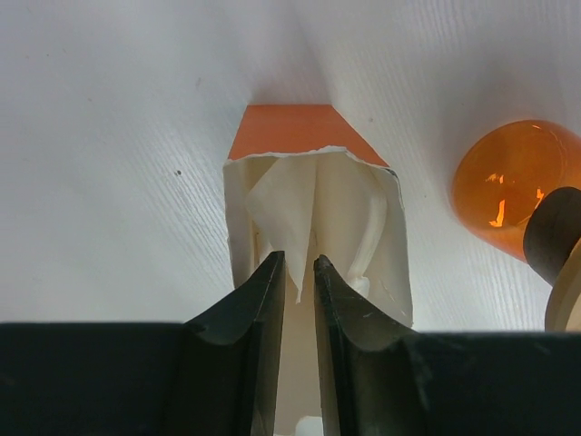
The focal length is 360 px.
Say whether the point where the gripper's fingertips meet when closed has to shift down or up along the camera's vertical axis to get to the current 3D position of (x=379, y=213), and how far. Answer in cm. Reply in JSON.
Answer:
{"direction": "up", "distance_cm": 2.1}

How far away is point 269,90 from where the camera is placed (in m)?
0.222

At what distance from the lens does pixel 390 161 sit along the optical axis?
0.246 meters

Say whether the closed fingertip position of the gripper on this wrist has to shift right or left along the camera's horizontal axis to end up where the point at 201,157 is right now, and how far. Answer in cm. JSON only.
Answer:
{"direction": "left", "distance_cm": 6.4}

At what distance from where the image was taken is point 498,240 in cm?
26.5

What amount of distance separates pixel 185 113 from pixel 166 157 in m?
0.033

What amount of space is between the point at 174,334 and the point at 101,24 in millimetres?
232

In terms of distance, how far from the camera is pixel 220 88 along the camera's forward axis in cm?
22.1

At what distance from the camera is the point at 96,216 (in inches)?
10.06

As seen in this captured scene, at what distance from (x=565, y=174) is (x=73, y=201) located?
0.348 m

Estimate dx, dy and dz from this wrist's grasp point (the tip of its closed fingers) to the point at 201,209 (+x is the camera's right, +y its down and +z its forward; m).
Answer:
(-0.068, -0.026, 0.107)

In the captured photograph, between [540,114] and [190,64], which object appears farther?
[540,114]

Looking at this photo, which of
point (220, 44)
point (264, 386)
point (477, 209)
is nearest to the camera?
point (264, 386)

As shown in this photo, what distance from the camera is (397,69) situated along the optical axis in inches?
8.65

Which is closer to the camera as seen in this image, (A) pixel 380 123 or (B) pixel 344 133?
(B) pixel 344 133

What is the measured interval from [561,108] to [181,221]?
0.273m

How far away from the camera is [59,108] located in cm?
22.2

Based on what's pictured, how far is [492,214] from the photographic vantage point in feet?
0.846

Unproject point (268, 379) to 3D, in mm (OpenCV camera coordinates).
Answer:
(-6, 37, 82)

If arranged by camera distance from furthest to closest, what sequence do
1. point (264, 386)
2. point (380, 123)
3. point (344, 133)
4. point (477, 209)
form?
point (477, 209)
point (380, 123)
point (344, 133)
point (264, 386)

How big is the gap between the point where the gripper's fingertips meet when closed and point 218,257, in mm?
139

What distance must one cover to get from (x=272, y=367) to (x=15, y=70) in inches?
9.39

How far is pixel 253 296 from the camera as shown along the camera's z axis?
0.097 meters

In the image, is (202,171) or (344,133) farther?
(202,171)

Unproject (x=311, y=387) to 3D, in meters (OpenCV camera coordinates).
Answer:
(0.008, 0.079, 0.166)

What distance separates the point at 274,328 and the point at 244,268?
1.28 inches

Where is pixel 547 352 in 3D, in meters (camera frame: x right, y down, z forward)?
(0.023, 0.012, 0.032)
